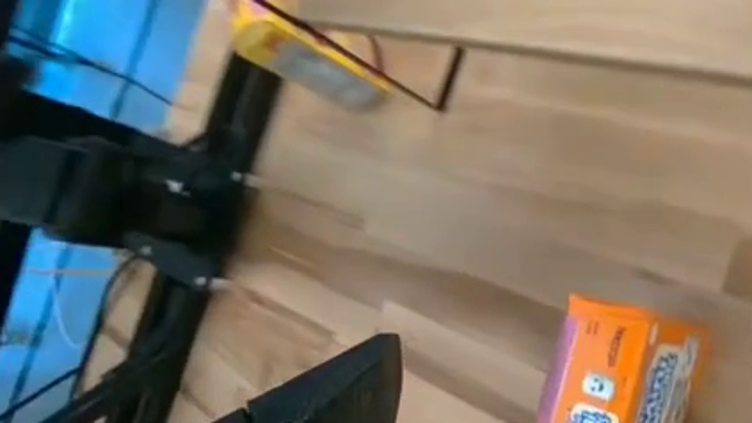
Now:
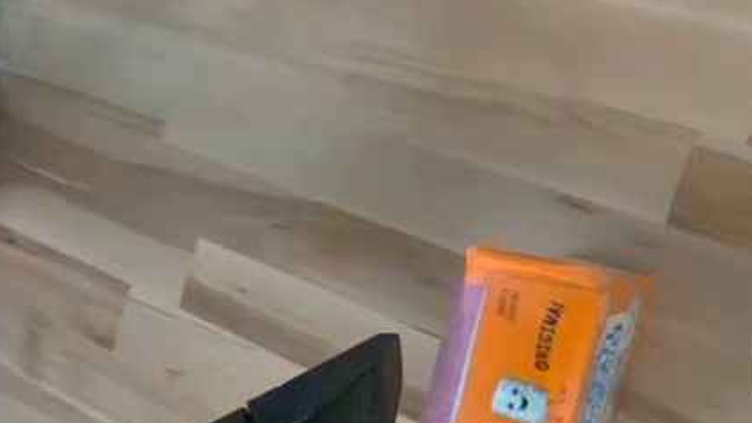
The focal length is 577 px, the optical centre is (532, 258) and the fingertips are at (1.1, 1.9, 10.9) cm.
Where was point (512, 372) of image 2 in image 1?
[594, 367]
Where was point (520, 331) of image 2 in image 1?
[599, 343]
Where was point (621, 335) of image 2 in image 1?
[677, 363]
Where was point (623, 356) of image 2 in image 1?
[683, 383]
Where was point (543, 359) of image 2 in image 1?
[612, 360]
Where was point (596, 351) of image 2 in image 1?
[651, 363]
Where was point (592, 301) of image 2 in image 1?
[644, 325]
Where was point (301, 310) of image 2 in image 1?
[456, 354]
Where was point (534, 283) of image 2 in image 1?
[609, 315]
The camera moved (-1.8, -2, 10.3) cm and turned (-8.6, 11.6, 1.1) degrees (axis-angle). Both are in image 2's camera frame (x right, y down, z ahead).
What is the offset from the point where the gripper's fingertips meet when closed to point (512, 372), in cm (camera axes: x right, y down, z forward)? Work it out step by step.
Same point in image 1: (594, 367)
Lens distortion: small
Without the rotation = (594, 367) rotated by (8.6, -11.6, -1.1) degrees = (478, 279)
Shift in y = 279 - 372 = -93 px
Pixels from centre = 279 - 258 = 21 px
Depth = (focal length * move down - pixels from centre * move ahead) / shift = (577 * (-2) - 21 * 10.3) / (-93) = (-1154 - 216.3) / (-93) = -1370.3 / (-93) = 14.7 cm
Right of the camera = (x - centre x) * depth / focal length = (512 - 532) * 14.7 / 577 = -0.5 cm
Down from the camera = (y - centre y) * depth / focal length = (372 - 258) * 14.7 / 577 = 2.9 cm
From the fingertips = (right, down, depth) - fingertips = (-0.5, 2.9, 14.7) - (1.1, 1.9, 10.9) = (-1.6, 1.0, 3.8) cm
Between the fingers? no
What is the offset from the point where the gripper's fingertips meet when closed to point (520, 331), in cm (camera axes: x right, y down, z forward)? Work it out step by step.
Same point in image 1: (599, 343)
Lens distortion: small
Without the rotation = (599, 343) rotated by (8.6, -11.6, -1.1) degrees = (482, 255)
Shift in y = 255 - 331 = -76 px
Pixels from centre = 255 - 258 = -3 px
Depth = (focal length * move down - pixels from centre * move ahead) / shift = (577 * (-2) - (-3) * 10.3) / (-76) = (-1154 - (-30.9)) / (-76) = -1123.1 / (-76) = 14.8 cm
Right of the camera = (x - centre x) * depth / focal length = (520 - 532) * 14.8 / 577 = -0.3 cm
Down from the camera = (y - centre y) * depth / focal length = (331 - 258) * 14.8 / 577 = 1.9 cm
From the fingertips = (right, down, depth) - fingertips = (-0.3, 1.9, 14.8) - (1.1, 1.9, 10.9) = (-1.4, 0.0, 3.9) cm
Between the fingers? no
